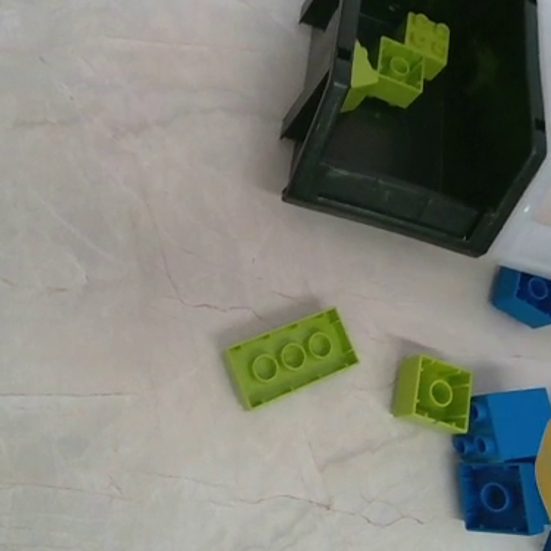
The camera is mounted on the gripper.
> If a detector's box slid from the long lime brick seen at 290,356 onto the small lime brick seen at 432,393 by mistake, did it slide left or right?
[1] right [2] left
[1] right
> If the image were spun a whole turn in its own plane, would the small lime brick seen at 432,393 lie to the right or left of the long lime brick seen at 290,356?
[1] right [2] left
[1] right
